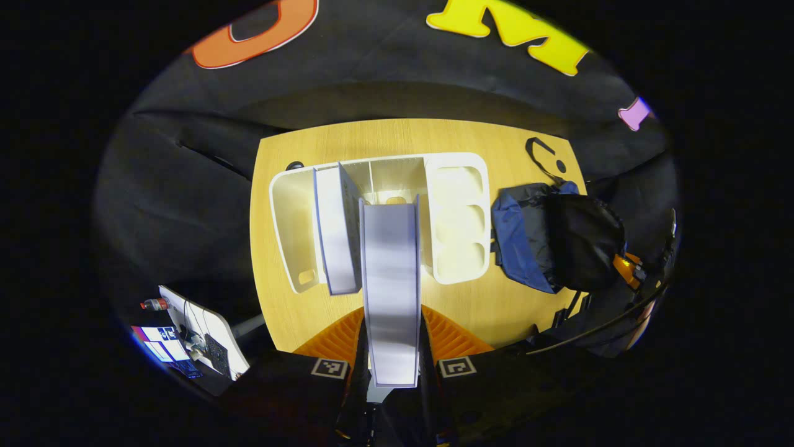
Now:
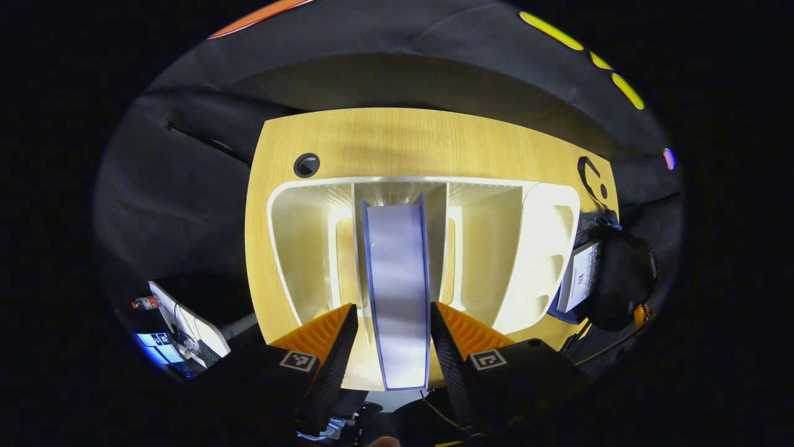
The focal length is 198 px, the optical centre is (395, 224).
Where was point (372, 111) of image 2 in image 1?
[340, 125]
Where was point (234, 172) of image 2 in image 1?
[236, 184]
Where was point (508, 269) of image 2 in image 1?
[429, 215]
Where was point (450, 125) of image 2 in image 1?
[399, 128]
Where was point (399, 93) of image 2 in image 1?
[357, 110]
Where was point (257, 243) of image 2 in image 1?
[261, 230]
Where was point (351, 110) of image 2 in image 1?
[325, 127]
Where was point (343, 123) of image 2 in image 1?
[320, 137]
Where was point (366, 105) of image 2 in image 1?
[335, 121]
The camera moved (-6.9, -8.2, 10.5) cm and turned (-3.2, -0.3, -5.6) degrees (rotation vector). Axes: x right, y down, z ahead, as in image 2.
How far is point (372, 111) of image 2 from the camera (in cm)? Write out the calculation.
In image 1: (340, 125)
Lens distortion: too large to triangulate
Depth ≈ 33.9 cm
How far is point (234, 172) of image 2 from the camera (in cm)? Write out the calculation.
In image 1: (236, 184)
Lens distortion: too large to triangulate
Depth ≈ 52.1 cm
